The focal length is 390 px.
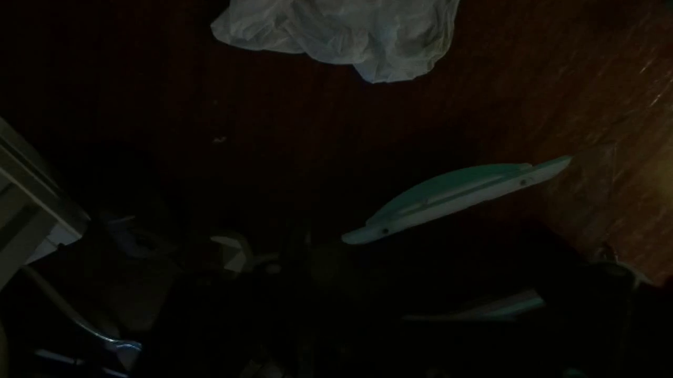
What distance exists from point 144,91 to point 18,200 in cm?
11.5

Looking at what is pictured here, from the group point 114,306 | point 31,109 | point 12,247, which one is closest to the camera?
point 12,247

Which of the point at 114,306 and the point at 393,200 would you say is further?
the point at 114,306

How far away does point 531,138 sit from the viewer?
33.8 centimetres

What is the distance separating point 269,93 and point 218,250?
0.150 meters

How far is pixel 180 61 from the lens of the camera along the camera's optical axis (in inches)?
10.92

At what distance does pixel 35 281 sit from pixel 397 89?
1.276ft

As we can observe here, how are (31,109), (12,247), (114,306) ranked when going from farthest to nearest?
(114,306), (31,109), (12,247)

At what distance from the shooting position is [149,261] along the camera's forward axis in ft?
1.248

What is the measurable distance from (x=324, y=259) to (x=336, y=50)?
21.2cm

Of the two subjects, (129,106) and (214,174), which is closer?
(129,106)

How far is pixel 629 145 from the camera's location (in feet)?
1.156

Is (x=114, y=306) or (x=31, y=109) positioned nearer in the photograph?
(x=31, y=109)

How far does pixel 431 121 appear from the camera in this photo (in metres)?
0.321

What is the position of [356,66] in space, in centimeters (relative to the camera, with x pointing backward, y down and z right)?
(-28.6, -9.2, 1.3)

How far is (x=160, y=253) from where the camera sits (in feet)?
1.146

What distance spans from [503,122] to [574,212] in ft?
0.473

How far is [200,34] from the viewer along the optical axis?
269mm

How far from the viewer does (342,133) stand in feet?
1.051

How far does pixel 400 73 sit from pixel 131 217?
0.792 feet

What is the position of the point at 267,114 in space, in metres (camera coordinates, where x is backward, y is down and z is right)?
(-0.306, -0.061, -0.056)

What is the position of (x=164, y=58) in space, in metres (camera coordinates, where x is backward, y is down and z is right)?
(-0.276, -0.094, -0.124)

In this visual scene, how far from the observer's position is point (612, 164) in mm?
363
